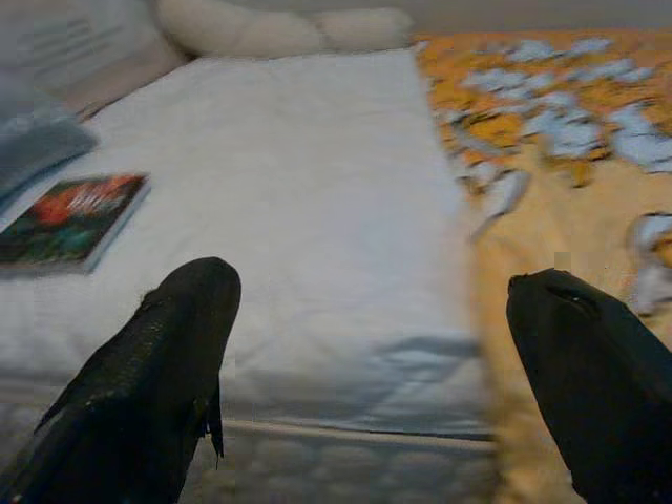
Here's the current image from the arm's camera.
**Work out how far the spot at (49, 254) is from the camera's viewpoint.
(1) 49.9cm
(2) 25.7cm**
1

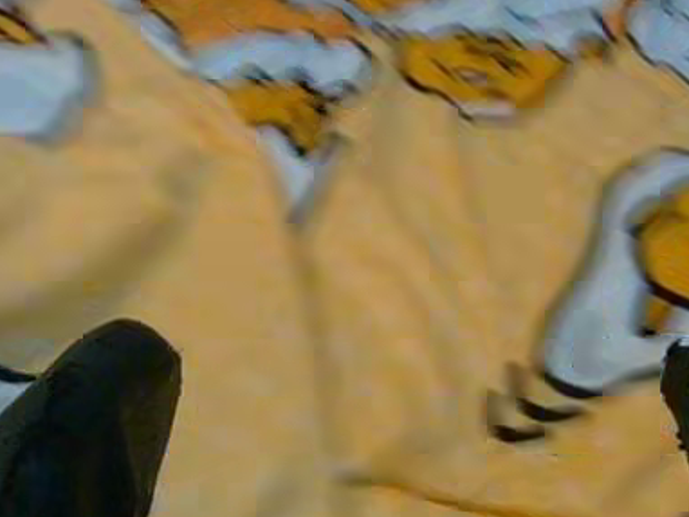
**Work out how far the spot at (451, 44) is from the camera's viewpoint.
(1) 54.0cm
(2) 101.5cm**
1

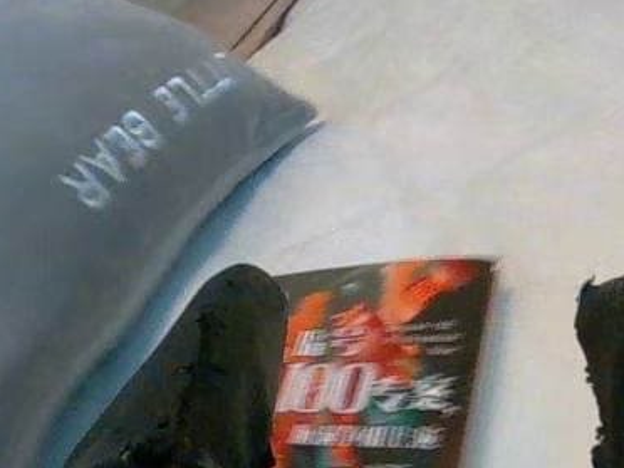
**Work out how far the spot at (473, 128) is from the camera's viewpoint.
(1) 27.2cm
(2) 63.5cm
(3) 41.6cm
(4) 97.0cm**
3

